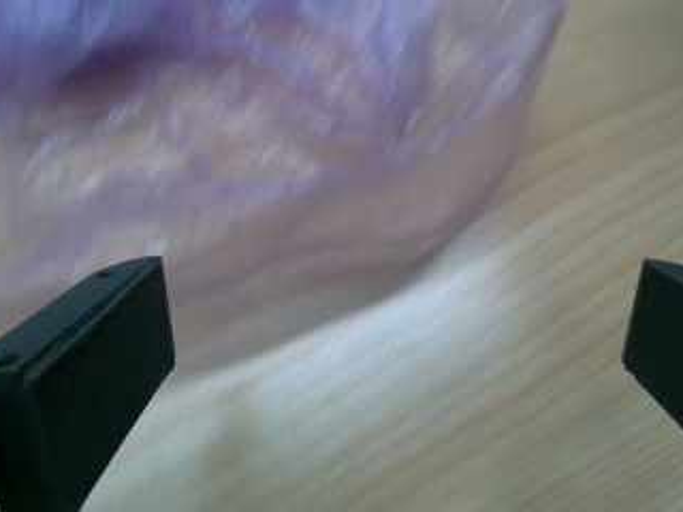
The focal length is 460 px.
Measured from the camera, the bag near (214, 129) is 17cm away.
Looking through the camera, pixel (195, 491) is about 12cm away.
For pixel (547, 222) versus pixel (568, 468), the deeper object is pixel (547, 222).
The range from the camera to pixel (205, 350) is 13cm.
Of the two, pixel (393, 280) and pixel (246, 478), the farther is pixel (393, 280).
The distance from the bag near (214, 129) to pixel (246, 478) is 12cm.
